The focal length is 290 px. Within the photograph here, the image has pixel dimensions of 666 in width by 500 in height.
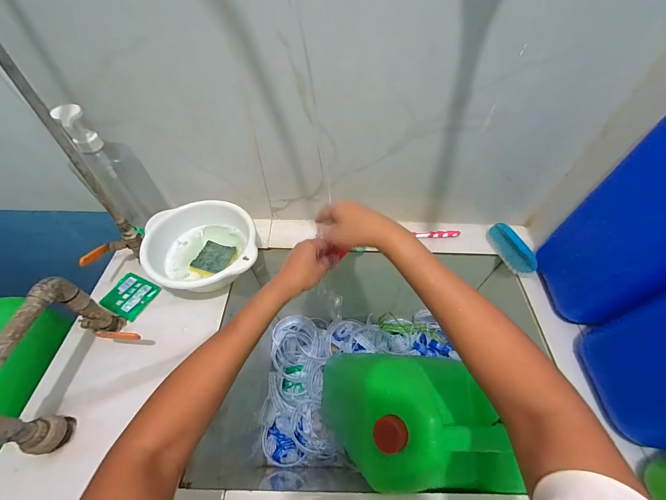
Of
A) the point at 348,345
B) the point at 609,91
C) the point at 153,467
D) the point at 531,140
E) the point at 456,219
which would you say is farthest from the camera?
the point at 348,345

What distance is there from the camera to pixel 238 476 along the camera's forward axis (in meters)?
0.670

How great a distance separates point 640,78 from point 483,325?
47.1 centimetres

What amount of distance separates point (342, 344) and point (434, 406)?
1.685 ft

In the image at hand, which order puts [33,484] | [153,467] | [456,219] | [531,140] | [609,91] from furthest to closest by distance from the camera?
1. [456,219]
2. [531,140]
3. [609,91]
4. [33,484]
5. [153,467]

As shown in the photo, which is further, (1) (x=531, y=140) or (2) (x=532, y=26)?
(1) (x=531, y=140)

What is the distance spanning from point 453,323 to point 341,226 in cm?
17.0

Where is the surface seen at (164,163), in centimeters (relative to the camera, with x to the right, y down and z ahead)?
(-32.4, -16.5, 55.7)

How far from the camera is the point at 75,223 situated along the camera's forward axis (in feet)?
2.393

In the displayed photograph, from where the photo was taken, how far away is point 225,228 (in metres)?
0.642

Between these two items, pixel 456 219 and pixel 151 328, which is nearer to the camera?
pixel 151 328

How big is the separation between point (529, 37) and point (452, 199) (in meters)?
0.288

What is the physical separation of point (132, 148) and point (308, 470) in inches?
32.15

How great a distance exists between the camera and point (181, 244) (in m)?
0.601

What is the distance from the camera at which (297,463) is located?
72.7 cm

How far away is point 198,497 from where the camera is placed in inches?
17.86

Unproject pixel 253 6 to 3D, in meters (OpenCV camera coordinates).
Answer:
(-0.102, -0.311, 0.371)

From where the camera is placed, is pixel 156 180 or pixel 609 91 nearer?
pixel 609 91

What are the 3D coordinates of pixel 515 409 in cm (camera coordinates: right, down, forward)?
(15.6, 13.7, 24.8)

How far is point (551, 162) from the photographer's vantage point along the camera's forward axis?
556mm

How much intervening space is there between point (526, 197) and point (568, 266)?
168 mm

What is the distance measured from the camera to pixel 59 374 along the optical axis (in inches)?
18.74

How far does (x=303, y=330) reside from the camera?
0.870 m
